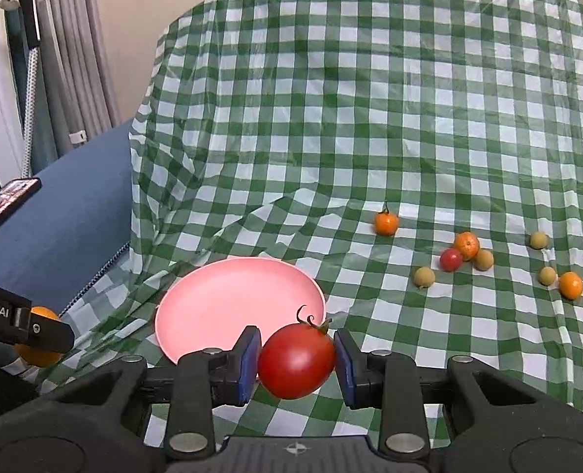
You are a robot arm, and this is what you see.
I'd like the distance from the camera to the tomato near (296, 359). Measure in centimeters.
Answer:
12.3 cm.
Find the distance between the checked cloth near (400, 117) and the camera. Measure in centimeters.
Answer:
61.9 cm.
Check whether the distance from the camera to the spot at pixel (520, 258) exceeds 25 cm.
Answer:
Yes.
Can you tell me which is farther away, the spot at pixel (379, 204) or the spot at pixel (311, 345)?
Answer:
The spot at pixel (379, 204).
